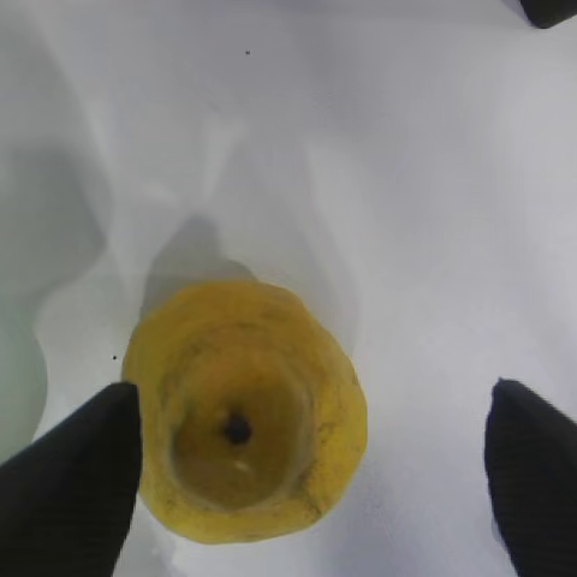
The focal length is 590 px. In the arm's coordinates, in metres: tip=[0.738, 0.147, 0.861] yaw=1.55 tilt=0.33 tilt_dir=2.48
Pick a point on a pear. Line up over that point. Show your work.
Pear: pixel (244, 415)
Where the gripper would land: (308, 415)
Error right in the image ≈ -0.014 m
Error up in the image ≈ 0.003 m
Image right, in the arm's axes = (cos(yaw), sin(yaw)) = (cos(1.55), sin(1.55)) = (0.021, 1.000)
Image up, in the arm's axes = (-sin(yaw), cos(yaw)) = (-1.000, 0.021)
Move = error right * image right + error up * image up = -0.014 * (0.021, 1.000) + 0.003 * (-1.000, 0.021) = (-0.003, -0.014) m
New position = tip + move = (0.738, 0.147) + (-0.003, -0.014) = (0.735, 0.133) m
Distance to move = sqrt((-0.003)^2 + (-0.014)^2) = 0.014 m
Lined up before moving (within 0.02 m)? 0.014 < 0.02, so yes
